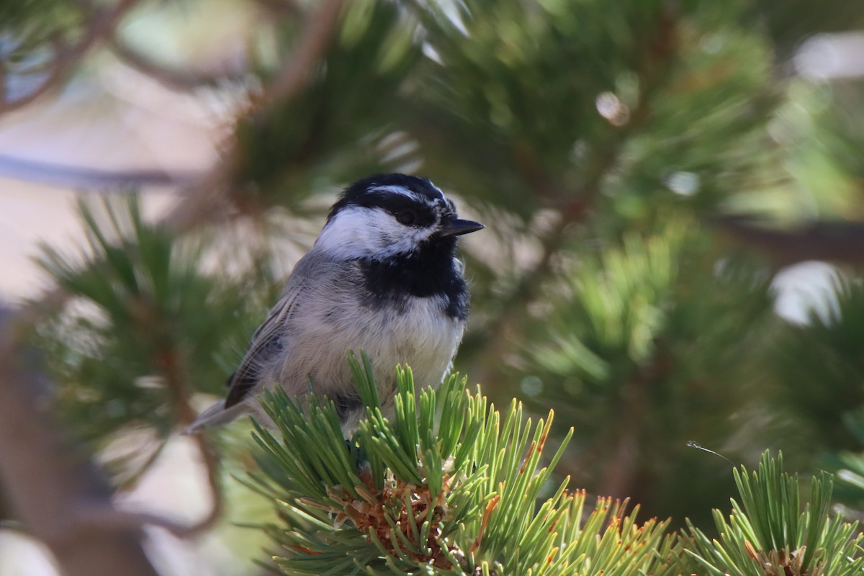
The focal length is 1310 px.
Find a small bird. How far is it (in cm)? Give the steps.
Pixel: (362, 303)
Endpoints: (191, 433), (453, 204)
Size in pixels = sqrt((453 - 191)^2 + (433 - 204)^2) = 348 px
Physical size: about 9.6 cm
Depth = focal length * physical size / size in pixels = 1310 * 9.6 / 348 = 36.1 cm
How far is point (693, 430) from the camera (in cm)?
37.6
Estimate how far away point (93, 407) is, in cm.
37.3
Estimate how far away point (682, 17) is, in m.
0.375
